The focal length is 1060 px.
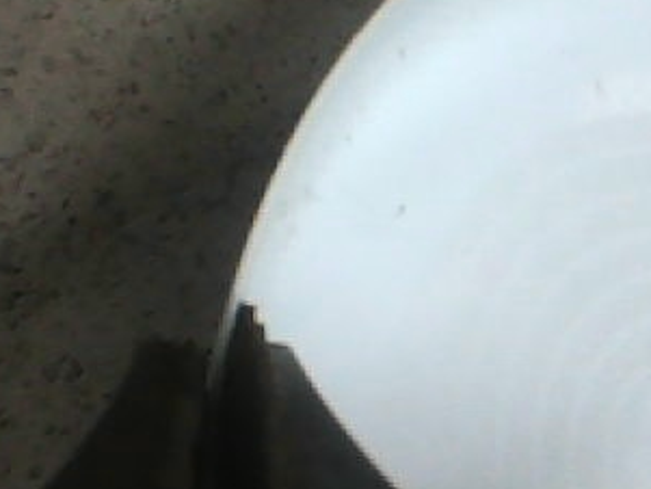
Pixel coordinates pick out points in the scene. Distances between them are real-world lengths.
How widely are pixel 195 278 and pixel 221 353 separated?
7.5 cm

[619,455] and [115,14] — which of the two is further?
[115,14]

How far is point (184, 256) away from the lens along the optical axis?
21.1 centimetres

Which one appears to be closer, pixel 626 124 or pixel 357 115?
pixel 357 115

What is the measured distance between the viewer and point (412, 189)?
6.78 inches

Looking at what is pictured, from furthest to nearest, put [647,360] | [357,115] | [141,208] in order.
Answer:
[141,208]
[647,360]
[357,115]

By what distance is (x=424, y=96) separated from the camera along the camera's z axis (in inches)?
6.71

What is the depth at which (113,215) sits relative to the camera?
20.6 cm

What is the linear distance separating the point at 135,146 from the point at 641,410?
0.105 metres

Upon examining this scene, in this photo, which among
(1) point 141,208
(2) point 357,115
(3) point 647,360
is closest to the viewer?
(2) point 357,115

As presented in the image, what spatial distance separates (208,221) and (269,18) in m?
0.049

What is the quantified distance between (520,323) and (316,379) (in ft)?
0.117

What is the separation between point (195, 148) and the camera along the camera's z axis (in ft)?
0.709

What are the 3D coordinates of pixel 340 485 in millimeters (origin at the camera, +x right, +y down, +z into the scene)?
(1, 20, 90)

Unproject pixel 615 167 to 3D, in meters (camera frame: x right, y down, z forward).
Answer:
(0.050, -0.013, 0.189)

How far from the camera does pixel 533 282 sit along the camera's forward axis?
7.07 inches

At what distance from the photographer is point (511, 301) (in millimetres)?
178

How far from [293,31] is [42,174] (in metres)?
0.066

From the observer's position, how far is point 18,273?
0.643 feet

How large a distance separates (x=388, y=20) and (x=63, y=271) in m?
0.081

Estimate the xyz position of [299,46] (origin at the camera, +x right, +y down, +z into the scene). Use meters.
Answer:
(-0.006, -0.044, 0.232)

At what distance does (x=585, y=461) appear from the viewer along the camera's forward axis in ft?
0.586

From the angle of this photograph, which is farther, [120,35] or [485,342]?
[120,35]
